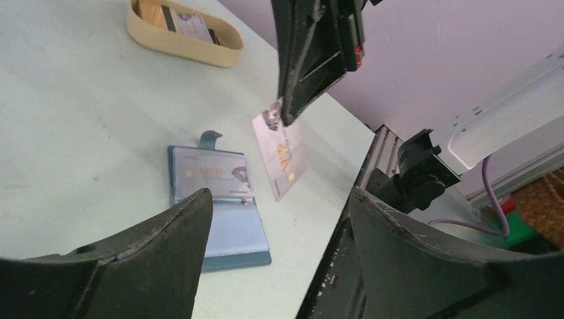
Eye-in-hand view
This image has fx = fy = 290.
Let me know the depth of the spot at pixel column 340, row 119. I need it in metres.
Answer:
0.639 metres
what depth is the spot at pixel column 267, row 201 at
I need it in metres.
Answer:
0.380 metres
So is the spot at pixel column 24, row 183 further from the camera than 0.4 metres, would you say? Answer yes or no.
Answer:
no
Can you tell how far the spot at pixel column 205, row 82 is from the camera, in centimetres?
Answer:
46.8 centimetres
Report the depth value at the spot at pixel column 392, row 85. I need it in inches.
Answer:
27.1 inches
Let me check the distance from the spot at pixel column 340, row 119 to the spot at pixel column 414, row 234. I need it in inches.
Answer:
22.6 inches
